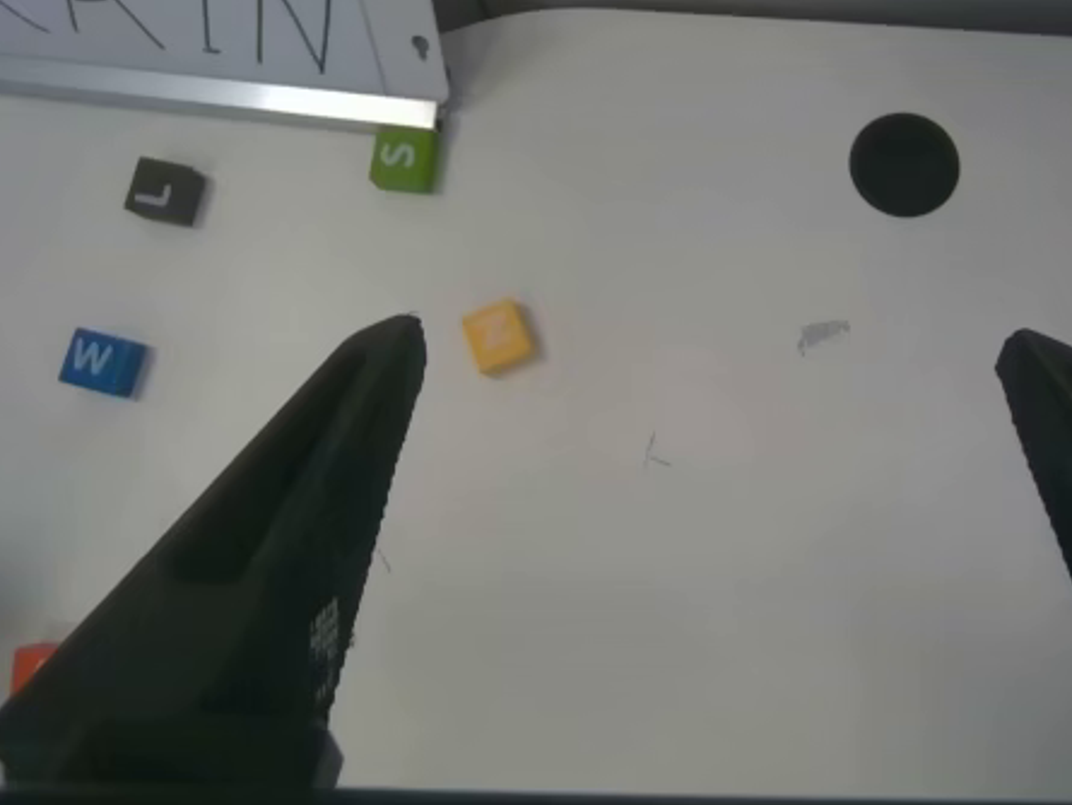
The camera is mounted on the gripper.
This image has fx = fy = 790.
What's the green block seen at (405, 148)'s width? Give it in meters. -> ~0.033m
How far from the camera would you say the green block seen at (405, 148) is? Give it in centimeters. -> ~40.9cm
